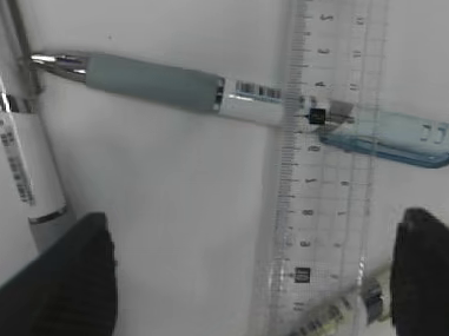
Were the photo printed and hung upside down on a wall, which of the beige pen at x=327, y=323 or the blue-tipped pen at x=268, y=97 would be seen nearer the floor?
the blue-tipped pen
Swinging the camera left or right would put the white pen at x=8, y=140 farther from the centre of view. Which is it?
right
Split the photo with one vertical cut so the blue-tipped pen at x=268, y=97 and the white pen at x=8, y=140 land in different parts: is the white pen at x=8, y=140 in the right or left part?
left
